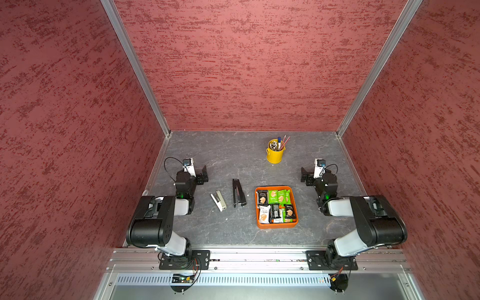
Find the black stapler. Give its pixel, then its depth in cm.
(239, 197), 91.1 cm
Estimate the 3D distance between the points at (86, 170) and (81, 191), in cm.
7.4
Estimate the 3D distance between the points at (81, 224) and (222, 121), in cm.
84.6
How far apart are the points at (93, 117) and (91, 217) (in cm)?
36.6
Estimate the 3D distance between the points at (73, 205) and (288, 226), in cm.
81.8
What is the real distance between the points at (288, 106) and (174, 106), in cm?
70.2
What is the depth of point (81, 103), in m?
0.616
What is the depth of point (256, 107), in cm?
111.9
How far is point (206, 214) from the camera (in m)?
0.879
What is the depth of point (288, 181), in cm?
99.7
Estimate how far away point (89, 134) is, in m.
0.650
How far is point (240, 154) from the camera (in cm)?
111.5
